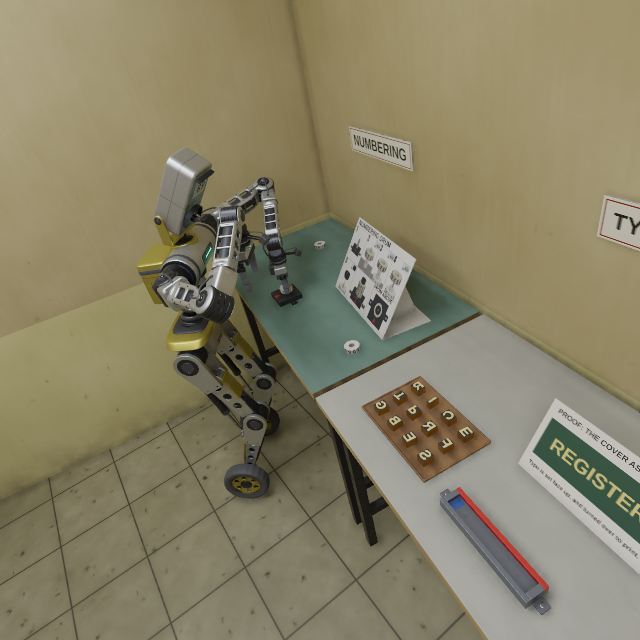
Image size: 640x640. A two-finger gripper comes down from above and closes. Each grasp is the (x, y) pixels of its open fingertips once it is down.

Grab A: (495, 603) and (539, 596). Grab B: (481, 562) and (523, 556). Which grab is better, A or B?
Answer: B

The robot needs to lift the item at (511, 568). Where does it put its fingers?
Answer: [[477, 557], [507, 537]]

